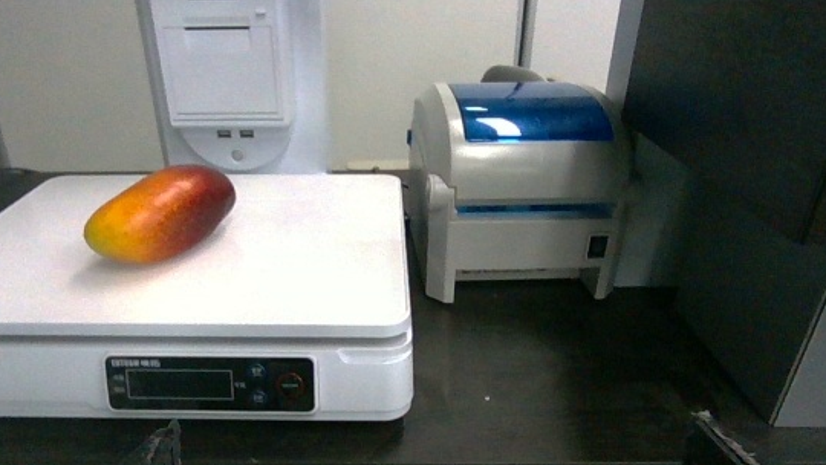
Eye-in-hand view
Input: Would moving the gripper 16 cm in its pointing direction leave it still before the mango seen at (x=159, y=211)? (Y/N)
Output: Y
Input: Test item: indicate whether the mango seen at (x=159, y=211) is located left or right of the gripper.
Output: left
